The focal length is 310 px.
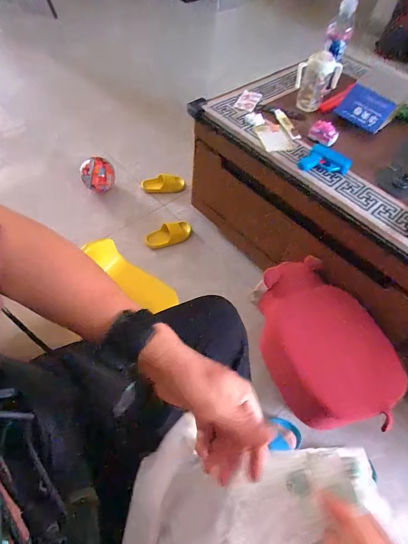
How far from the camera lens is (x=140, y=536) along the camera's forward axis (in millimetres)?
331

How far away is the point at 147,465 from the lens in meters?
0.386

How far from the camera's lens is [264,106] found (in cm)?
93.1

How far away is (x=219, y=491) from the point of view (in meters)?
0.362

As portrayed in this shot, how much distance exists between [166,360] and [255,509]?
0.613ft

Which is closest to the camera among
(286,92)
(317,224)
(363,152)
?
(317,224)

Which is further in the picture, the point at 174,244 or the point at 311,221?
the point at 174,244

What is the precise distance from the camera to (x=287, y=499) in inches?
11.80

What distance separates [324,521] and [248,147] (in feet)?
2.522

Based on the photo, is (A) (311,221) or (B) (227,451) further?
(A) (311,221)

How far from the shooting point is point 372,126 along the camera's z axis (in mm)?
842

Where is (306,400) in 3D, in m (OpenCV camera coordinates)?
(0.268, 0.336, 0.814)

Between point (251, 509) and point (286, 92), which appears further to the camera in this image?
point (286, 92)

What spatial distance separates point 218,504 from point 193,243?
0.868 meters

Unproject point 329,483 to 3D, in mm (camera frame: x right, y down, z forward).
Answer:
(98, 166, 243)

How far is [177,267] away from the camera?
3.707ft

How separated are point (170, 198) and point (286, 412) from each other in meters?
0.877

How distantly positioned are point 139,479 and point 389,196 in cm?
75.5

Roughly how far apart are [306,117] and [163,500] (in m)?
0.980

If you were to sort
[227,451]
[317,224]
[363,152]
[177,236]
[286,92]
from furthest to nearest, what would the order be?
[177,236] > [286,92] > [363,152] > [317,224] > [227,451]

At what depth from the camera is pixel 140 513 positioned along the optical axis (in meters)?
0.348

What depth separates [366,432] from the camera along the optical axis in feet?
2.592

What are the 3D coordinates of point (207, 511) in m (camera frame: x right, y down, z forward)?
(0.003, 0.268, 0.349)
